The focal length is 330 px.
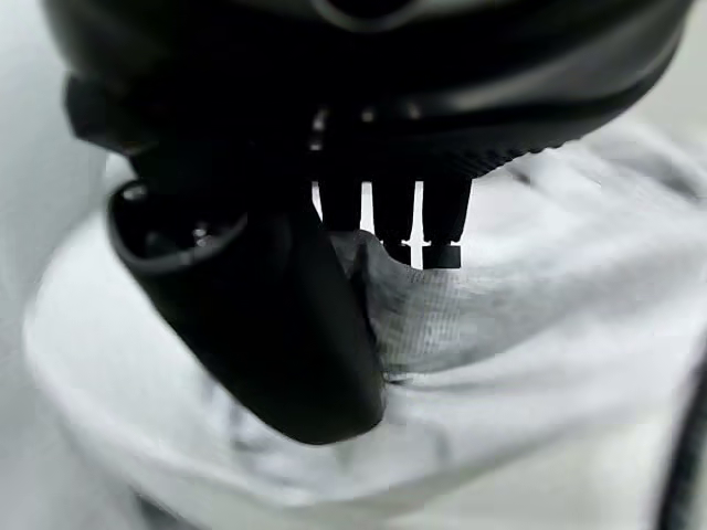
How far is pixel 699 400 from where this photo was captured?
6.30 inches

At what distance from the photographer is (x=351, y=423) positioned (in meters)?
0.09

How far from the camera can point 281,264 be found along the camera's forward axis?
2.30 inches

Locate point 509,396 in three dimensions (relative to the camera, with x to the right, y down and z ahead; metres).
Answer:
(0.071, 0.055, 0.151)

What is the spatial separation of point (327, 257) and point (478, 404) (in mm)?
122

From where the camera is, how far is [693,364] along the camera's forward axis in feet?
0.55

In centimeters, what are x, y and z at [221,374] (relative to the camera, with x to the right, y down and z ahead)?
(-2.8, 2.1, 7.0)

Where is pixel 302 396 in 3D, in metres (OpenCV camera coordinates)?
(-0.011, 0.028, 0.076)

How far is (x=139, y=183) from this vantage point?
0.184 ft

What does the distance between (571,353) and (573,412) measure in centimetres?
2.7

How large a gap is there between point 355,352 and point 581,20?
7.2cm

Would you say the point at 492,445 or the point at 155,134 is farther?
the point at 492,445

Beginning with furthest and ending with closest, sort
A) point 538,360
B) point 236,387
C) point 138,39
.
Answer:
1. point 538,360
2. point 236,387
3. point 138,39

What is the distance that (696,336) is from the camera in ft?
0.57

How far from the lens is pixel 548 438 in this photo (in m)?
0.16

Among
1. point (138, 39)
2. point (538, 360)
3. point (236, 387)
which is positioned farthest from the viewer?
point (538, 360)

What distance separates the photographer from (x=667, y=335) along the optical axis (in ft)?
0.57

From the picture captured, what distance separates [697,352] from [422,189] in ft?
0.56

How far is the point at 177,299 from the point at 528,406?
0.515ft

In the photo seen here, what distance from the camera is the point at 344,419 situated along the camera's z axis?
85 mm

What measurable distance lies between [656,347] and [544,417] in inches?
2.92

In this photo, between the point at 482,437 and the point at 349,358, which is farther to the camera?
the point at 482,437

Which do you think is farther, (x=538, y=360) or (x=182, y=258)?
(x=538, y=360)
